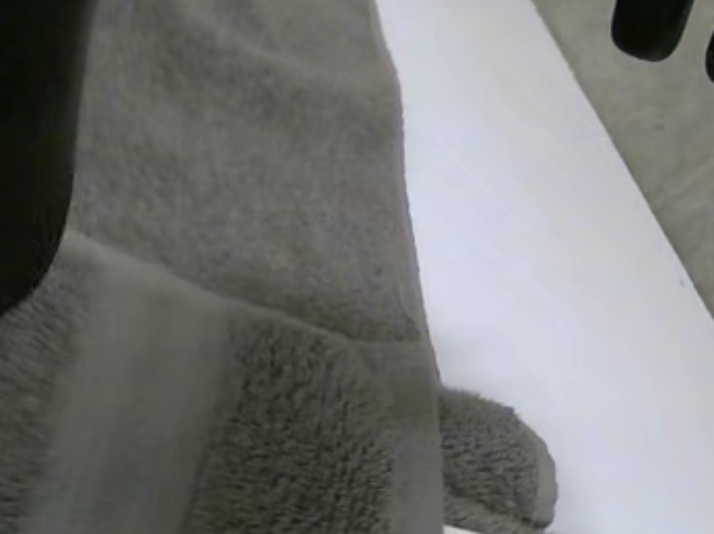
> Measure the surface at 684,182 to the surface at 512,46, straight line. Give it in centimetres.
16.8 cm
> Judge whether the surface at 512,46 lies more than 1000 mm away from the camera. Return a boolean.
False
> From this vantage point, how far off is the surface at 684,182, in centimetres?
59.9 cm
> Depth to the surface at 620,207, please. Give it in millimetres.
575 mm
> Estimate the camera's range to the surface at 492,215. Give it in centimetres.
44.2 cm
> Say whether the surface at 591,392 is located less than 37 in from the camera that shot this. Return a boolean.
True
